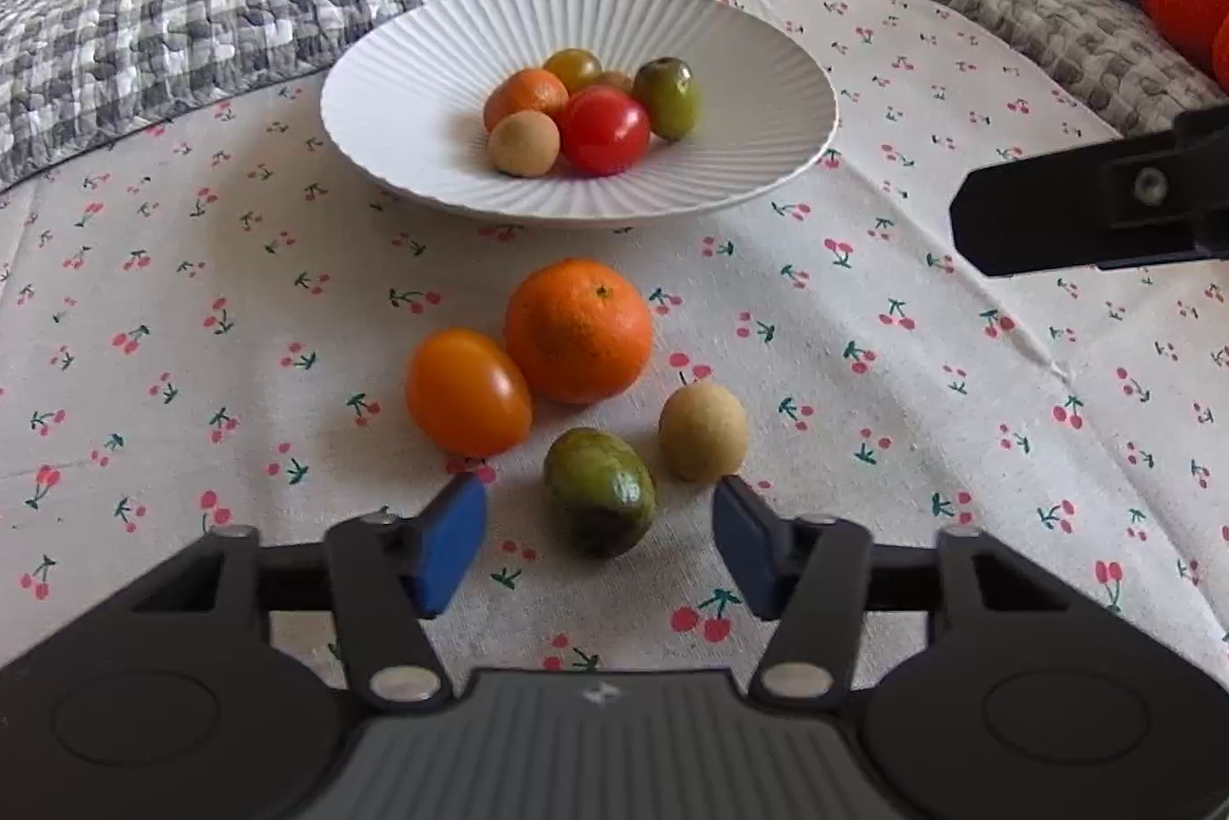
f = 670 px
<question>one word, left or right: which side of the cherry-print cloth near x=967, y=446 is the white plate near x=431, y=88 on in the picture?</question>
<answer>left</answer>
<question>Taking the cherry-print cloth near x=967, y=446 as the fixed target, in which direction, right or left, must the tan fruit near x=703, y=430 travel within the frame?</question>
<answer>right</answer>
<question>Toward the cherry-print cloth near x=967, y=446: must the orange tomato near x=468, y=393 shift left or right in the frame?</question>
<answer>right</answer>
<question>Quick one: in the image, is the cherry-print cloth near x=967, y=446 right of the green fruit near x=601, y=491 or left of it?</question>
<answer>right</answer>
<question>Which way does the white plate near x=431, y=88 have to go in the picture to reach the cherry-print cloth near x=967, y=446? Up or down?</question>
<answer>down</answer>
<question>The tan fruit near x=703, y=430 won't move. To reach it, does the white plate near x=431, y=88 go up or down in the image?</question>
<answer>down</answer>
<question>Is the orange tomato near x=468, y=393 too wide for a 2 cm grip? (yes/no)</question>
<answer>yes</answer>
<question>does moving the green fruit near x=601, y=491 to the white plate near x=431, y=88 mean bringing it closer to the camera or farther from the camera?</question>
<answer>farther</answer>
